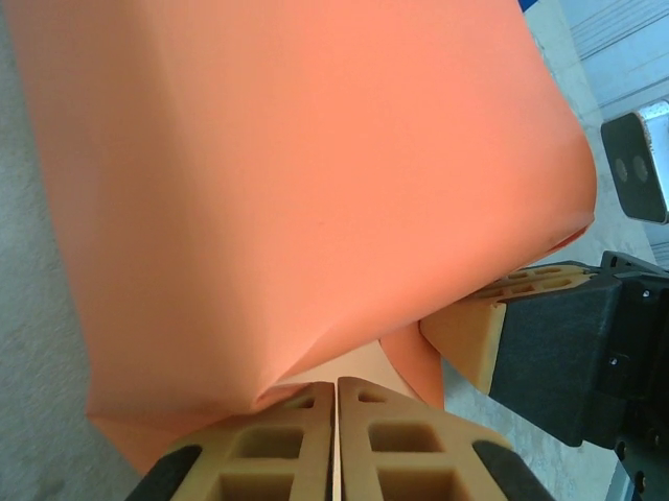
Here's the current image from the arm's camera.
(1) How far away does point (568, 120) sit from the point where this was shot? A rough figure will do.
Solution: Approximately 13cm
(2) how far is it point (592, 141) to point (617, 377)
A rough figure will do.
Solution: Approximately 40cm
(3) camera to point (586, 34) distance pls
A rough figure will do.
Solution: Approximately 56cm
